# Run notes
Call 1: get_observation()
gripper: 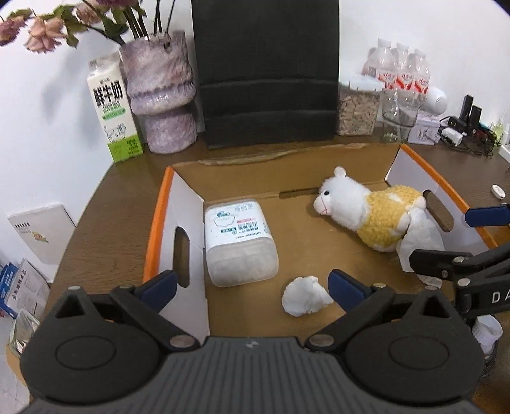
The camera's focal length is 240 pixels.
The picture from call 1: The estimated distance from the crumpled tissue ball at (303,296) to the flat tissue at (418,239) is 0.13 meters.
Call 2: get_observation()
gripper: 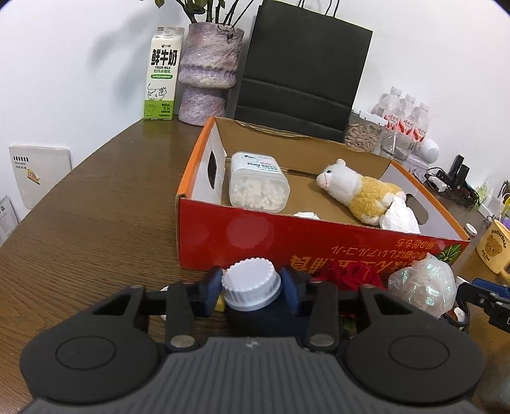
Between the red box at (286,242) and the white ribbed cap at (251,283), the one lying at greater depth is the red box.
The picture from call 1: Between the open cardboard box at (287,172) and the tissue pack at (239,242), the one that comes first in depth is the tissue pack.
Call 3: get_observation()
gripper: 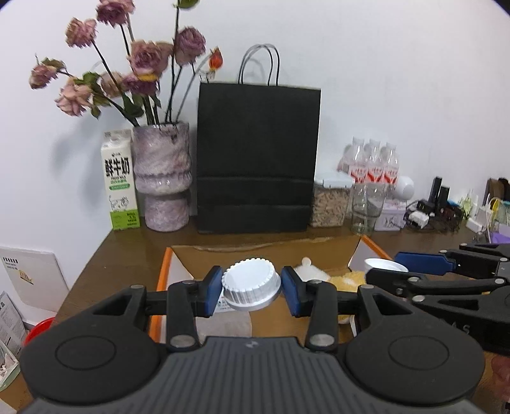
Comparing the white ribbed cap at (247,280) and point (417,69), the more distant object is point (417,69).
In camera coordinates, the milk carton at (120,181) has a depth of 0.48 meters.
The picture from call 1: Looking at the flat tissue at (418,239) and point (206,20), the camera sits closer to the flat tissue at (418,239).
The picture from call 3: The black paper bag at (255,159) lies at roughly 0.49 meters from the camera.
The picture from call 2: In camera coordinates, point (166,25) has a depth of 0.45 meters.
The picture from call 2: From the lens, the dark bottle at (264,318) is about 0.13 meters away.
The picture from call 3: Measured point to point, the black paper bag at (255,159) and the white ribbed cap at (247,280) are 0.38 meters apart.
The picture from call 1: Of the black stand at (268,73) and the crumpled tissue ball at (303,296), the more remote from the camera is the black stand.
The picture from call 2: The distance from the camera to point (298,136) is 0.36 meters.
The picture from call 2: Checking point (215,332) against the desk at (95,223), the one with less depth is point (215,332).
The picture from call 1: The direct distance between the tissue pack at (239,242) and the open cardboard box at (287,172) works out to 0.13 meters.
